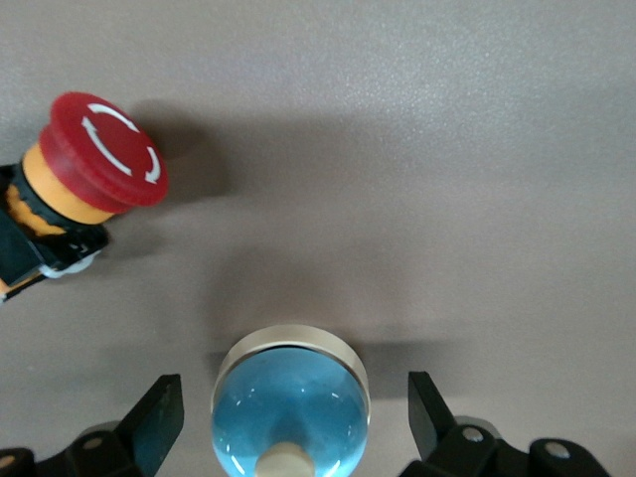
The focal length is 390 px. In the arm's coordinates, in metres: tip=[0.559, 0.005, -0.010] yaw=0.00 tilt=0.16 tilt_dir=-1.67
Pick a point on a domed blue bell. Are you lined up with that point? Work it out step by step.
Domed blue bell: at (290, 402)
Spot straight below the gripper: (294, 380)
Gap right in the picture ≈ 0.001 m
Gap up in the picture ≈ 0.014 m (measured parallel to the ground, though from here the point appears below the landing spot)
Picture right, in the arm's axes = (cos(yaw), sin(yaw)) = (cos(0.00), sin(0.00)) = (1.000, 0.000)
Picture up, in the arm's axes = (-sin(yaw), cos(yaw)) = (0.000, 1.000)
Move = gap right * picture right + gap up * picture up = 0.001 * (1.000, 0.000) + 0.014 * (0.000, 1.000) = (0.001, 0.014) m
Goal = tip + move = (0.559, 0.005) + (0.001, 0.014) = (0.560, 0.019) m
Length of the move = sqrt(0.001^2 + 0.014^2) = 0.014 m
Lined up (within 0.02 m)? 0.014 < 0.02, so yes
